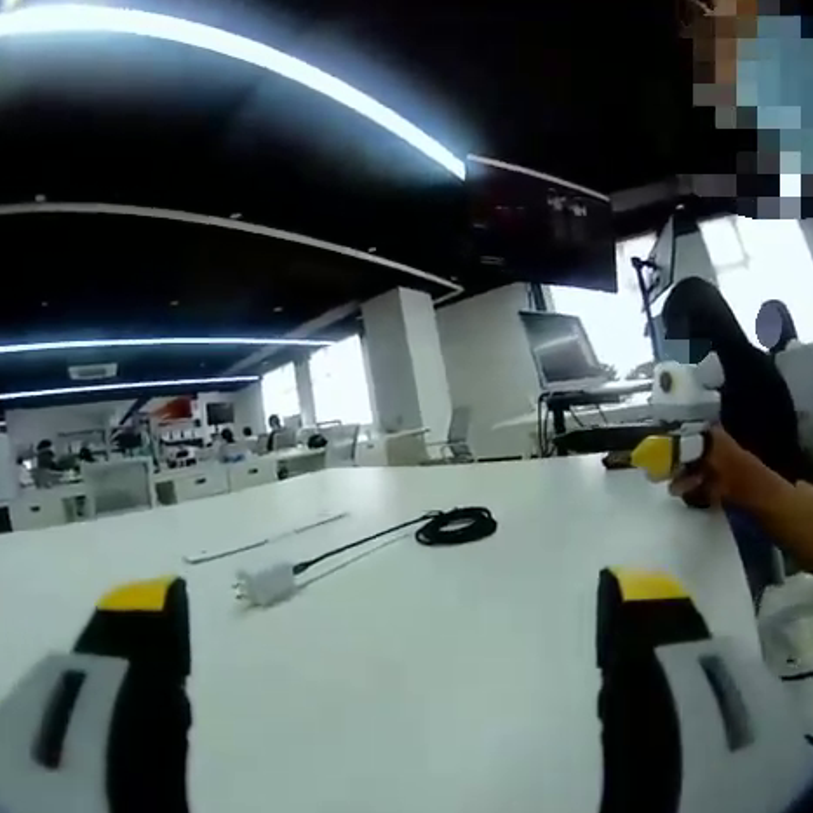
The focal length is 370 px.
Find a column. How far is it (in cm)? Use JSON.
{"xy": [401, 328], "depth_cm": 463.9}
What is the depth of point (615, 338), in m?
4.009
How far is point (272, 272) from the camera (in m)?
3.837
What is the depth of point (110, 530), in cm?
61.4
